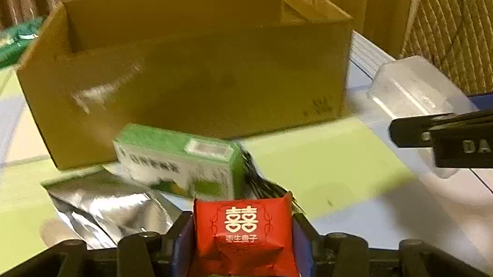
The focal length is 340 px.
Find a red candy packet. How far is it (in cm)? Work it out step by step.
Pixel: (243, 234)
Opposite edges: (240, 199), (242, 275)
Apparent size = sqrt((242 - 240)^2 + (275 - 199)^2) = 76 px
True size: about 3.2 cm
Distance from the camera = focal length * true size / apparent size = 340 * 3.2 / 76 = 14.3 cm
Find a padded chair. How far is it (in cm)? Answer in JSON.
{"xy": [479, 17], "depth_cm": 68.0}
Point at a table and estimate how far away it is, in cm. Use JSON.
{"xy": [340, 160], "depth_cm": 34.9}
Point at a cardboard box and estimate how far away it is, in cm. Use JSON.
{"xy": [192, 82], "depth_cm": 31.5}
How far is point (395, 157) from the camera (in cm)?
34.9
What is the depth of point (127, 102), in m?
0.31
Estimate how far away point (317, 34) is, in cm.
31.9
